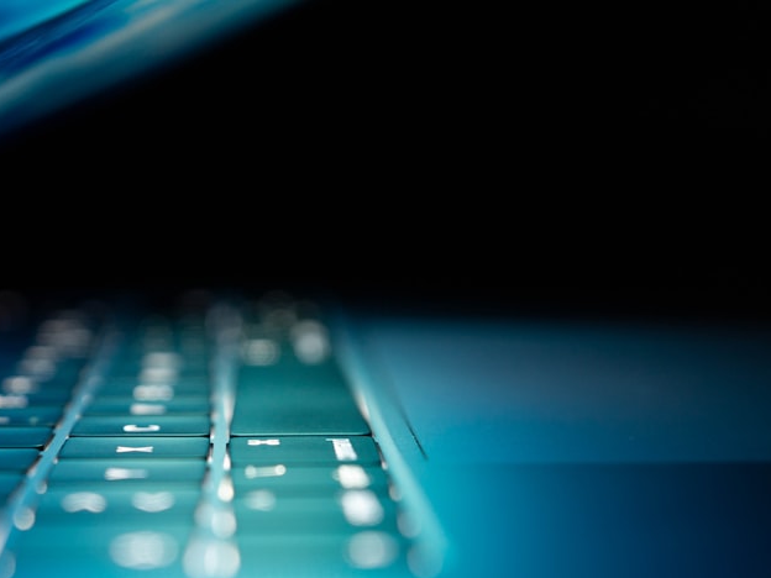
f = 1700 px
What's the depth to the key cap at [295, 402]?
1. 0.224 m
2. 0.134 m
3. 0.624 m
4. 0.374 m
1
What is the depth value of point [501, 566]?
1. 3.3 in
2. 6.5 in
2
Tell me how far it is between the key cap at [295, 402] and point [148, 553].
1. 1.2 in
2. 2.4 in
2
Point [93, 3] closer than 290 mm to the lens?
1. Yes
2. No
1
